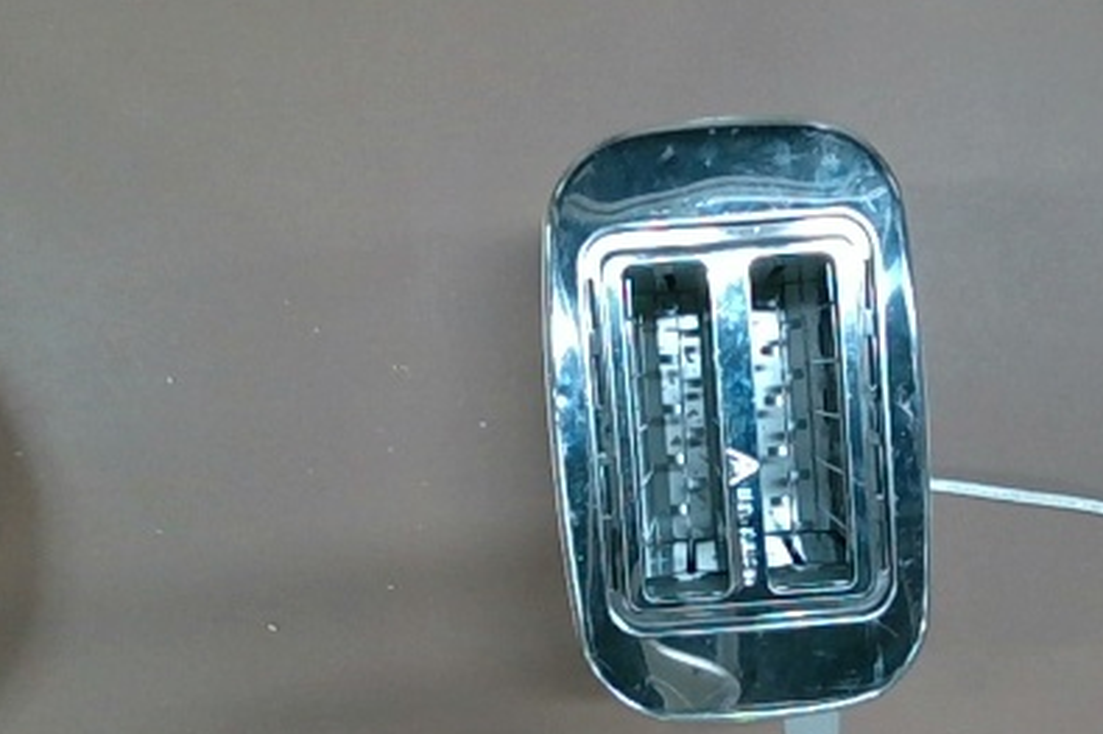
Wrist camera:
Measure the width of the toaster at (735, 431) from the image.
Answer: 15.3 cm
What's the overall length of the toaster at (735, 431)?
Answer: 24.3 cm
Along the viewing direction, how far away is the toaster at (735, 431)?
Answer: 44.4 cm
